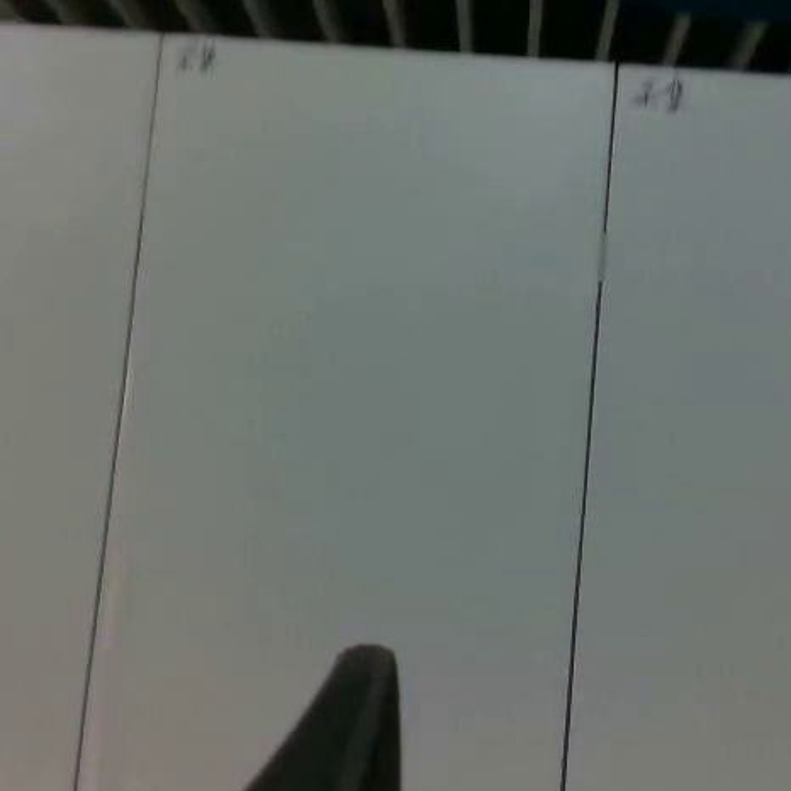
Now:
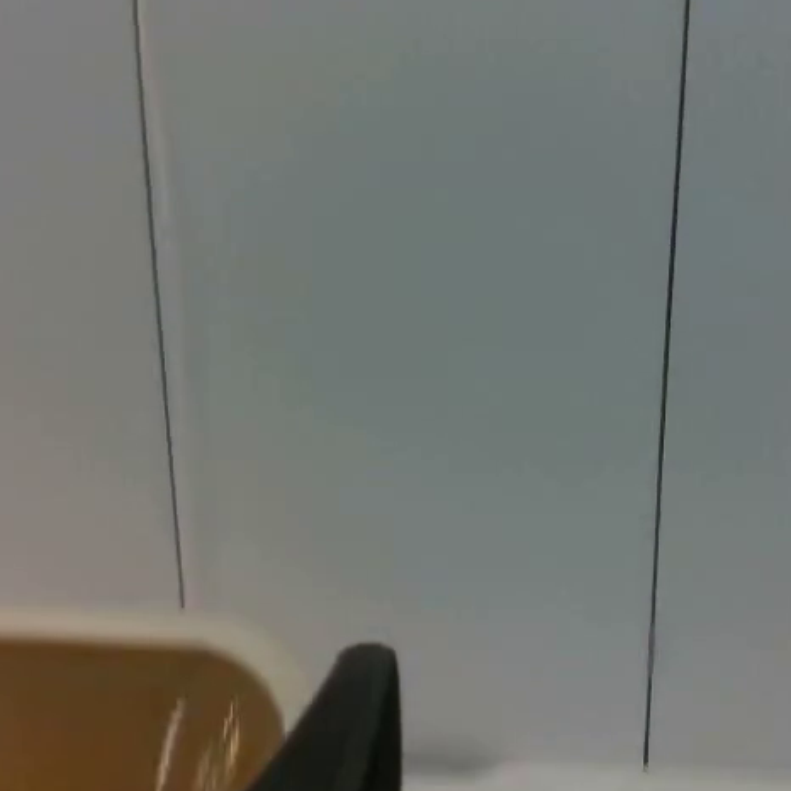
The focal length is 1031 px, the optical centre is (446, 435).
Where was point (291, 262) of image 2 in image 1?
[218, 696]
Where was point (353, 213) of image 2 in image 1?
[283, 655]
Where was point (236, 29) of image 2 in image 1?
[204, 493]
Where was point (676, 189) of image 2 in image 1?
[571, 662]
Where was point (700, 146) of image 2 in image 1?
[592, 627]
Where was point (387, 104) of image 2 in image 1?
[326, 565]
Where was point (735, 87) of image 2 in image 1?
[621, 582]
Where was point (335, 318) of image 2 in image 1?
[251, 753]
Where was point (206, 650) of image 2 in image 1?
out of view
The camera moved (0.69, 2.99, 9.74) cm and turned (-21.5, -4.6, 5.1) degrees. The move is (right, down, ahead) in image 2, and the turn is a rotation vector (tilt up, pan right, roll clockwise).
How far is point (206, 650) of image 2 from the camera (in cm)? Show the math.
Match in image 1: out of view, so can't triangulate
Depth by eye ~ 63.6 cm
